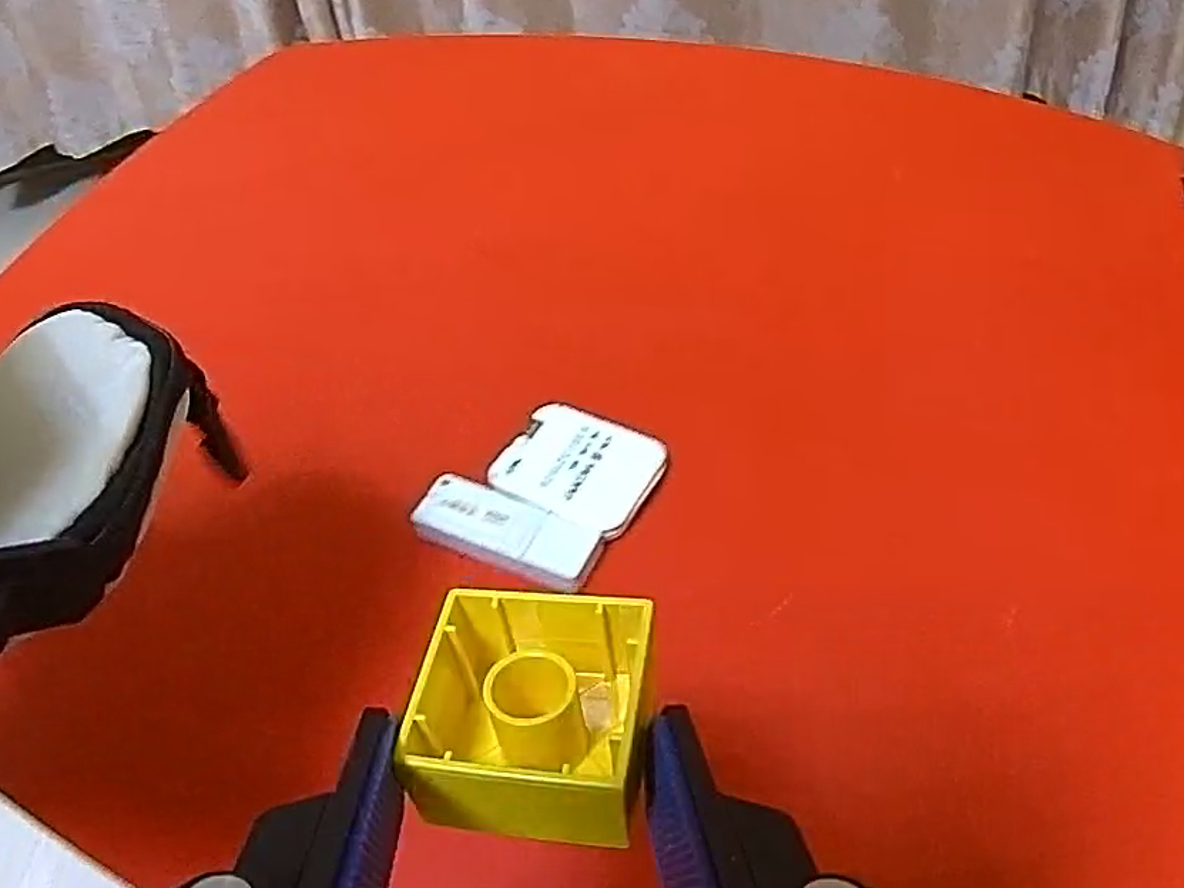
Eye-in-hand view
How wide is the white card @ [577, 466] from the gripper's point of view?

approx. 4.6 centimetres

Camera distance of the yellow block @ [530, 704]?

approx. 12.4 centimetres

